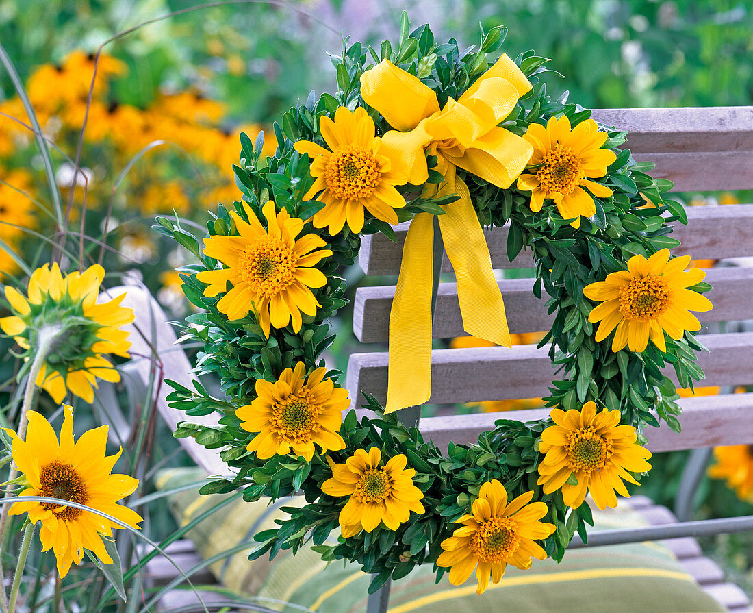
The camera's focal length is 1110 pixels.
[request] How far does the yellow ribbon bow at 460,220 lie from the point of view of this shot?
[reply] 33.3 inches.
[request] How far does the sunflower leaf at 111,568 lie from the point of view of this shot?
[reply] 30.5 inches.
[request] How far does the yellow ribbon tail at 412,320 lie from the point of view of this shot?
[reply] 33.7 inches.
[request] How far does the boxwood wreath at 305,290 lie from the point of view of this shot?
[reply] 31.2 inches.
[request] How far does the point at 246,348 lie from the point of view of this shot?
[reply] 32.8 inches.
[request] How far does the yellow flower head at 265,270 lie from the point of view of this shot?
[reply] 31.0 inches.
